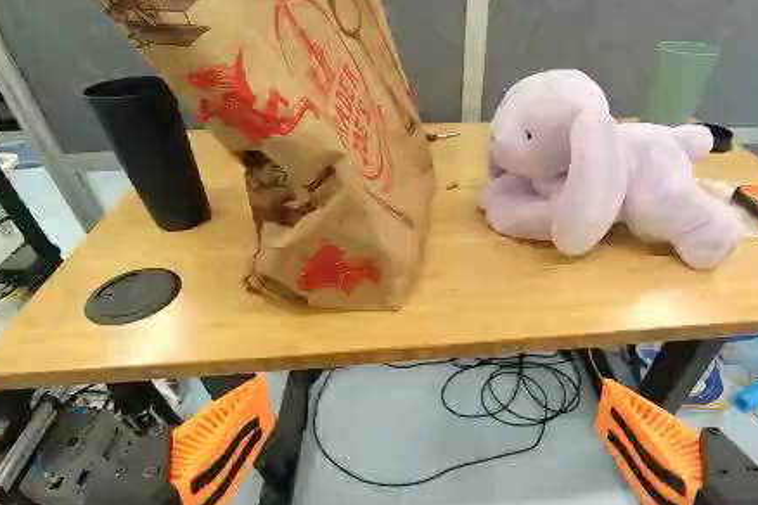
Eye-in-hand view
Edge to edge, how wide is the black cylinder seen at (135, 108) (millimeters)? 80 millimeters
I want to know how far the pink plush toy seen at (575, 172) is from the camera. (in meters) 0.41 meters
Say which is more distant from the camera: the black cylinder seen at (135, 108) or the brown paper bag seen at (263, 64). The black cylinder
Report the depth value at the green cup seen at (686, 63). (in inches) 26 inches
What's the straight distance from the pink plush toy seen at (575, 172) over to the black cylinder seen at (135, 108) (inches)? 19 inches
